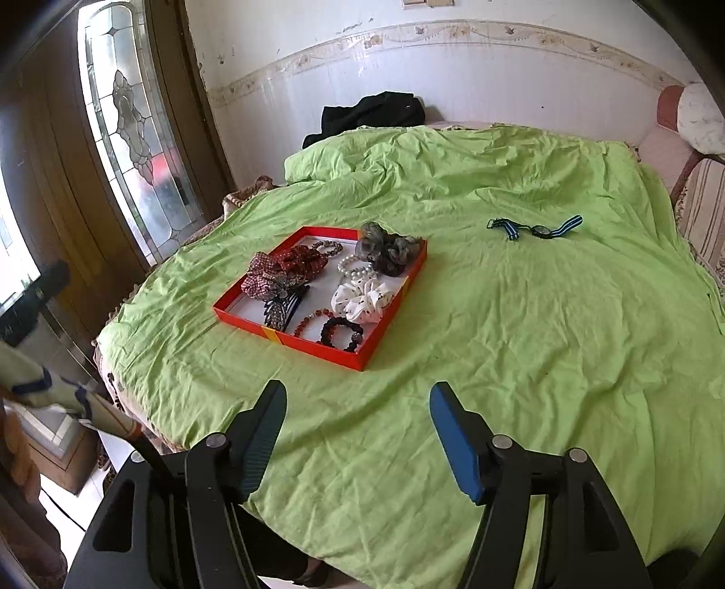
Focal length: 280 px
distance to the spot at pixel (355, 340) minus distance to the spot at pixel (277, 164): -80.1 cm
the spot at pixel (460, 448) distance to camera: 7.9 cm
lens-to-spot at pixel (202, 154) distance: 100.8 cm
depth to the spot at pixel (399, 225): 55.6 cm
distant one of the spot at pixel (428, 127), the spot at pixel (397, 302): The spot at pixel (428, 127)
